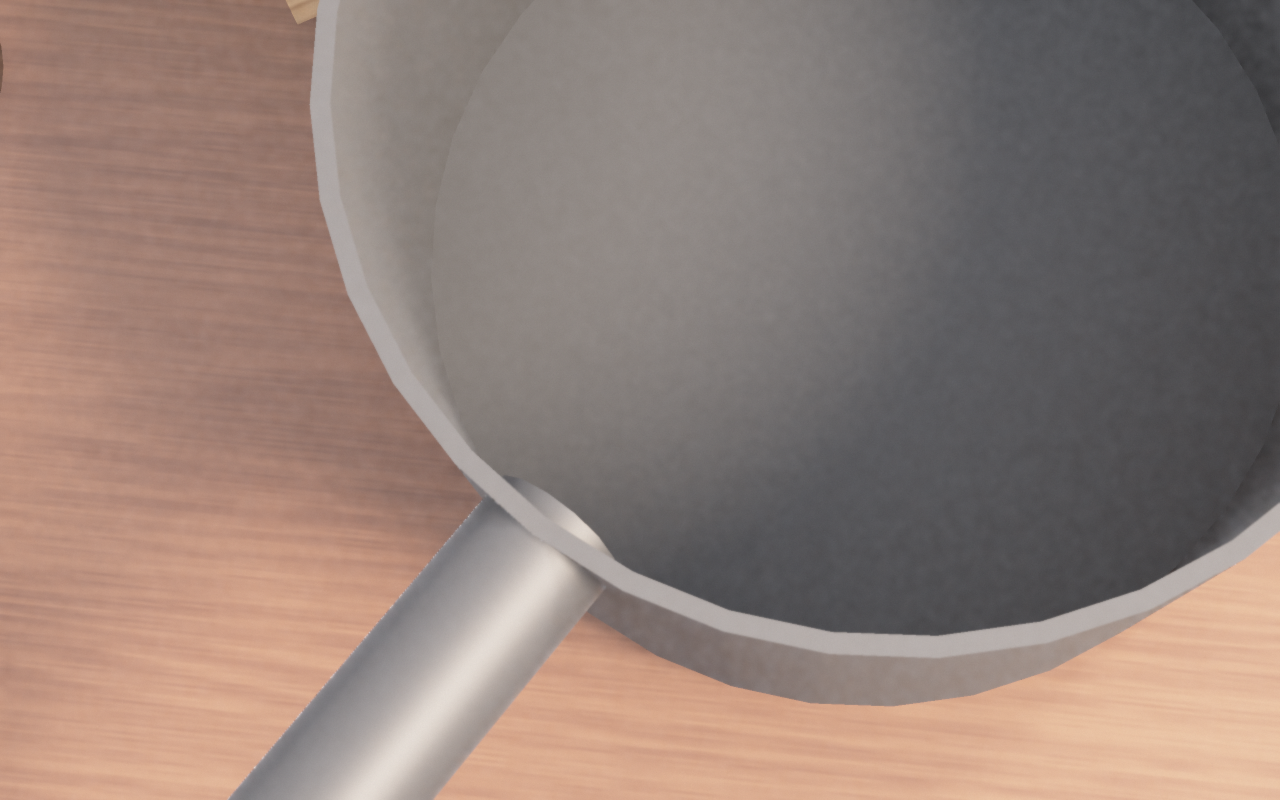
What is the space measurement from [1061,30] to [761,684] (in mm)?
137

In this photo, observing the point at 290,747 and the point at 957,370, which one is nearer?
the point at 290,747

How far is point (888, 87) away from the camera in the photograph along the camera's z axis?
1.390 ft

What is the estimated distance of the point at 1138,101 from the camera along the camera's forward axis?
1.381ft

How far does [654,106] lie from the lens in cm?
42.5

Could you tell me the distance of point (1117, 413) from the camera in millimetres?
408

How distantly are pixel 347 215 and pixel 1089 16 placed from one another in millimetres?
165

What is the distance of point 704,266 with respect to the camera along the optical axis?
1.369ft

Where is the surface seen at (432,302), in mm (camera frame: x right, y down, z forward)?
(-38, -18, 416)

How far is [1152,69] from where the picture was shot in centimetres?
42.2

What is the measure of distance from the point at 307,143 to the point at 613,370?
74 mm

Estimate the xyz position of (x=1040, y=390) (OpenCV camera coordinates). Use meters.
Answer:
(0.072, -0.002, 0.409)

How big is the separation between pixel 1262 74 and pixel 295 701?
0.685 ft

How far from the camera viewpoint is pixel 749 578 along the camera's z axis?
404mm

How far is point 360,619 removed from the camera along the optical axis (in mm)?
409

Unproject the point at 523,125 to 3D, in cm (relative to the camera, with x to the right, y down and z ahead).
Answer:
(-2.2, -5.1, 42.5)

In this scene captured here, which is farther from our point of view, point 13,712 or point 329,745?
point 13,712

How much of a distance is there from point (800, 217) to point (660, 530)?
0.064m

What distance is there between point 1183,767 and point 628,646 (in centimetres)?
9.9

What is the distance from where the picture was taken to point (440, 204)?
0.422 metres
